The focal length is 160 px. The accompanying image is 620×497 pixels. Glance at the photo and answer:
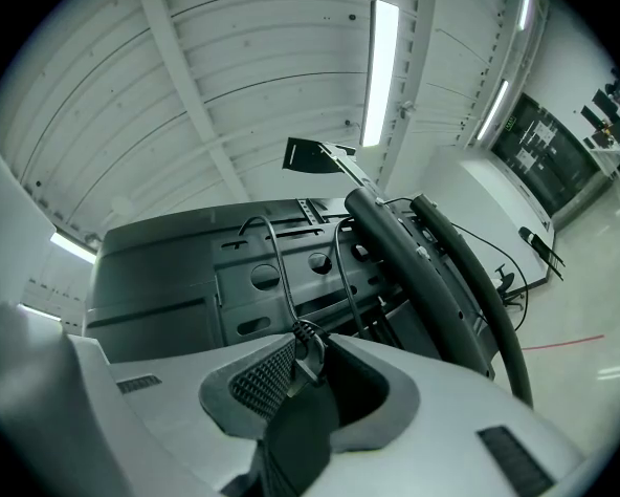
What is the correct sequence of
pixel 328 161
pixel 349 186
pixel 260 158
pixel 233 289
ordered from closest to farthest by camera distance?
pixel 233 289
pixel 328 161
pixel 260 158
pixel 349 186

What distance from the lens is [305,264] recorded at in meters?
0.181

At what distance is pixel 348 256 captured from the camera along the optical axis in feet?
0.673

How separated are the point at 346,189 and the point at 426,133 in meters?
1.529

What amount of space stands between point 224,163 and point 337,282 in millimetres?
1422

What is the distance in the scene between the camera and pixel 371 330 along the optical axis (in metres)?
0.197

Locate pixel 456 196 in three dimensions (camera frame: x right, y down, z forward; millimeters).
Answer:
(2509, -928, 2075)

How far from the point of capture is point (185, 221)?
29.6 centimetres

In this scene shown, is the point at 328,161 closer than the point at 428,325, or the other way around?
the point at 428,325

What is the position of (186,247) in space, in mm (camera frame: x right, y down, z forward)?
(-224, -3, 248)

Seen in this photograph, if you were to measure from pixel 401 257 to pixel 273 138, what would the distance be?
1580 mm

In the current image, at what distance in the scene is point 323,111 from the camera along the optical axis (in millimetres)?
1215

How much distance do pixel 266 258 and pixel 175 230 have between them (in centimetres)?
25.1

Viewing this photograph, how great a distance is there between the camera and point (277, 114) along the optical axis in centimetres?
112.5

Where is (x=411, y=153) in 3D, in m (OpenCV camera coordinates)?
(1.452, -1.395, 1.875)

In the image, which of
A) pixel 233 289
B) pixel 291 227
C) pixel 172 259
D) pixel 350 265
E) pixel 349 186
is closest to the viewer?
pixel 233 289

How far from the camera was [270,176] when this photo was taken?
1.621 metres

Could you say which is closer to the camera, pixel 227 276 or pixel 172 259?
pixel 227 276

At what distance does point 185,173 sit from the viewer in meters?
1.178

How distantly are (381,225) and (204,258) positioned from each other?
285 mm

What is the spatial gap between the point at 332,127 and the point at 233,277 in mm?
1789

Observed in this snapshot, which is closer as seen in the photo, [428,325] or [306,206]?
[428,325]

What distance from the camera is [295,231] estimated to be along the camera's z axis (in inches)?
8.20
